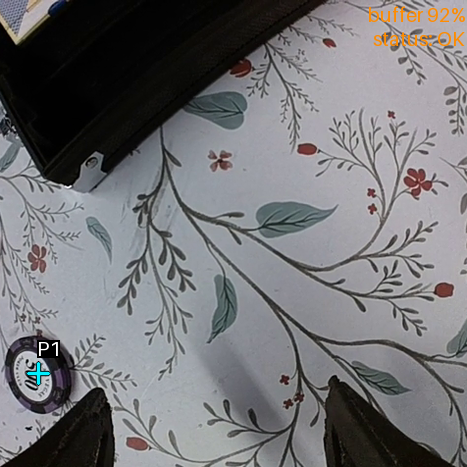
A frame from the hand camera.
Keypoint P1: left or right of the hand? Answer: I'm going with left.
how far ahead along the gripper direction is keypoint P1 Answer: 3.4 cm.
